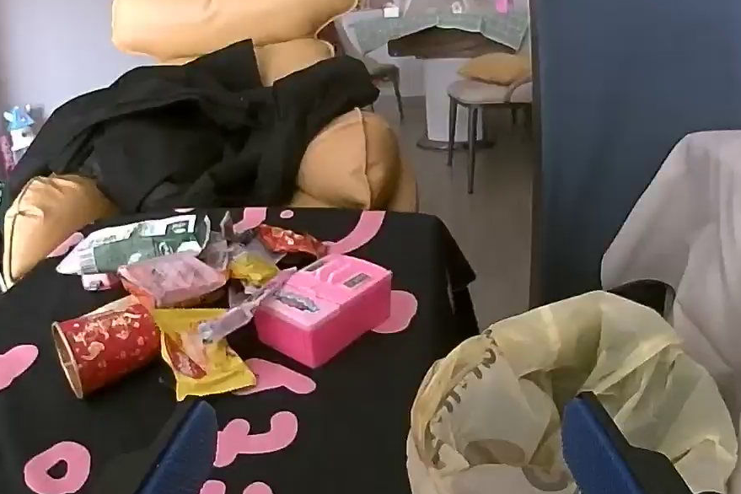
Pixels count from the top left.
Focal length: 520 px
**Question:** Find a red paper cup. Give the pixel, then the depth in cm.
**Answer:** [109, 341], 37.6 centimeters

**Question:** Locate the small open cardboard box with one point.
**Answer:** I can't answer that: there isn't a small open cardboard box in the photo.

**Question:** Point to the pink box, then give the depth in cm.
**Answer:** [324, 310], 42.1 centimeters

**Question:** Give the pixel coordinates of a yellow wrapper.
**Answer:** [202, 361]

